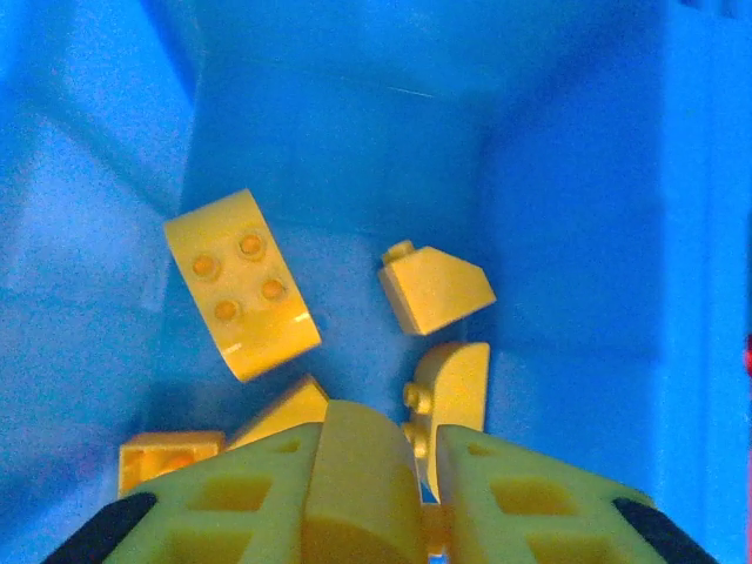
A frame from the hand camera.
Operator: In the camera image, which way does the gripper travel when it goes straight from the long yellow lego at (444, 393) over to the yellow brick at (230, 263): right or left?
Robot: left
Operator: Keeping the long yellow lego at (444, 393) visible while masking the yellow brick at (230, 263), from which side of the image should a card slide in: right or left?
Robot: left
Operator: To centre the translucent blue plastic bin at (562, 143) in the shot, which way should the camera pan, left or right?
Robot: right
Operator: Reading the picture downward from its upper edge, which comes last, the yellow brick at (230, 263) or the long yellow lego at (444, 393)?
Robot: the long yellow lego
